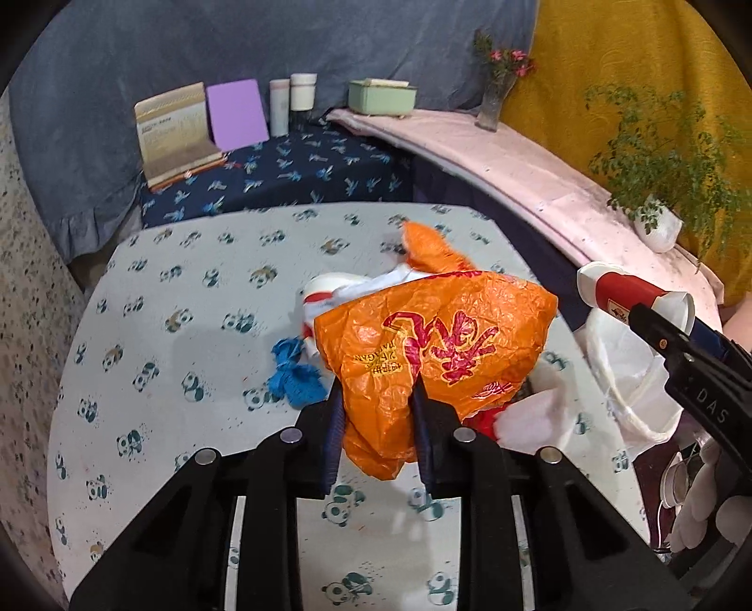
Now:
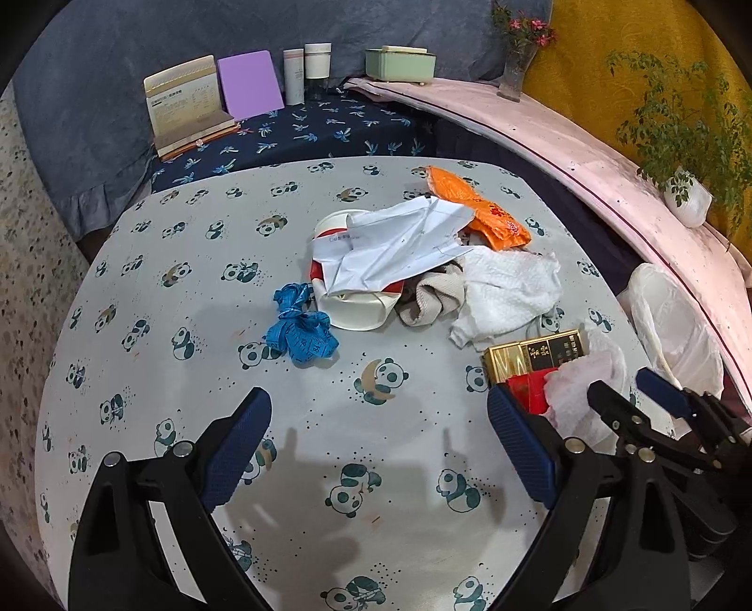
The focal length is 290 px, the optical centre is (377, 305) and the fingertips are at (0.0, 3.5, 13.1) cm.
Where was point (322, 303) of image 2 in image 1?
[313, 358]
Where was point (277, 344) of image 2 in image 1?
[277, 391]
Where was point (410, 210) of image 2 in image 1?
[389, 283]
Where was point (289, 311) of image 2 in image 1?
[286, 363]
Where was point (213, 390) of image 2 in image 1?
[224, 428]
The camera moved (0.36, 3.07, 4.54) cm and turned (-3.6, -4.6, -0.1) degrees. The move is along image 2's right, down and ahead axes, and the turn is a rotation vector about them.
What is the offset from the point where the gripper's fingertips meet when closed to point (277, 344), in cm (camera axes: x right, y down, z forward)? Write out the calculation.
In image 1: (277, 391)
Lens distortion: too large to triangulate
Estimated depth ≈ 18.7 cm
Right of the camera ≈ -6.7 cm
Down from the camera ≈ 2.6 cm
Offset = (right, down, depth) - fingertips = (-6.7, 2.6, 18.7) - (0.0, 3.5, 13.1) = (-6.7, -0.9, 5.6) cm
Between the fingers? no
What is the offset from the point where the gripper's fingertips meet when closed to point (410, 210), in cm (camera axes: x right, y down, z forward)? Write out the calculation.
In image 1: (389, 283)
Lens distortion: too large to triangulate
Estimated depth ≈ 17.9 cm
Right of the camera ≈ 2.1 cm
Down from the camera ≈ -6.1 cm
Offset = (right, down, depth) - fingertips = (2.1, -6.1, 17.9) - (0.0, 3.5, 13.1) = (2.1, -9.6, 4.8) cm
Between the fingers? no
